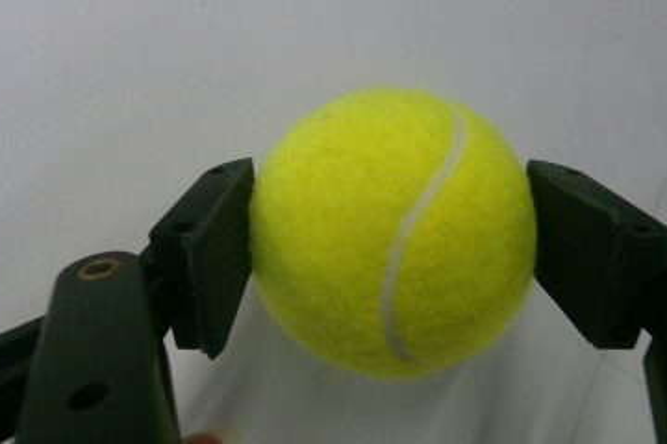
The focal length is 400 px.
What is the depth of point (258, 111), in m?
0.141
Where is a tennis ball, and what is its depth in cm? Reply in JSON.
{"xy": [393, 211], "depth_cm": 7.7}
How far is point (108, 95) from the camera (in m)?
0.134
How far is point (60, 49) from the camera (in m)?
0.136
